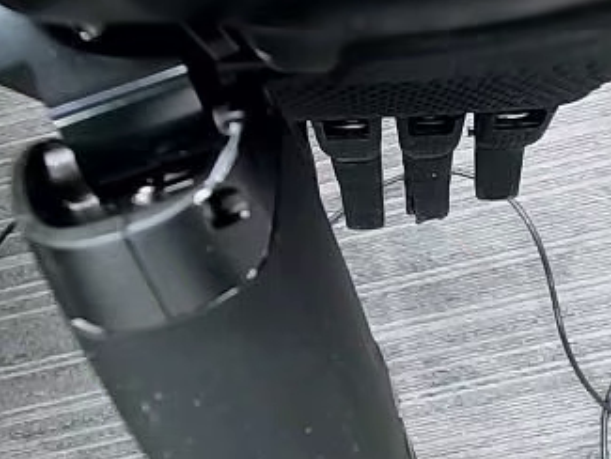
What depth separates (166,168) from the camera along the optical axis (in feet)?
0.249

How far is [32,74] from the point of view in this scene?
7.4cm

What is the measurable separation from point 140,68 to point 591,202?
558 millimetres

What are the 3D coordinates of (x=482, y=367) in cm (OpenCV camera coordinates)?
(17.5, 13.6, 54.0)

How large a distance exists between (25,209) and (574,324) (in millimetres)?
554

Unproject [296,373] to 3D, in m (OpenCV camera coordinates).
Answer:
(-0.001, 0.020, 0.077)

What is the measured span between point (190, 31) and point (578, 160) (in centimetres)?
56.4

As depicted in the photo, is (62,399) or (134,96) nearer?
(134,96)

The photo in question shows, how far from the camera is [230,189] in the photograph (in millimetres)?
67

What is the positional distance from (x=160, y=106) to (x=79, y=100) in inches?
0.40

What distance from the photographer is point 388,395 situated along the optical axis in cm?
9.7

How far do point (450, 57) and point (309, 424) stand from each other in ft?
0.173

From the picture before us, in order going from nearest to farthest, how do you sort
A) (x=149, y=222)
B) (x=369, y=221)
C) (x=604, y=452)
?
(x=149, y=222) → (x=369, y=221) → (x=604, y=452)

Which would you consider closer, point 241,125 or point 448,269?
point 241,125

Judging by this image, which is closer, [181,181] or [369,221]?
[181,181]

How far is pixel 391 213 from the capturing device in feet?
1.889

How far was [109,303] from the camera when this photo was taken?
0.067 meters

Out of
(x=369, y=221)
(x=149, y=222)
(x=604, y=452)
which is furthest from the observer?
(x=604, y=452)

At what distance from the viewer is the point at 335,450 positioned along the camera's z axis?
0.278 feet

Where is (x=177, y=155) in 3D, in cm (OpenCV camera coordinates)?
(-1.6, -0.9, 7.5)

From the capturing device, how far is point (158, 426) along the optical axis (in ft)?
0.255

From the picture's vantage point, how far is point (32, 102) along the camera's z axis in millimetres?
638
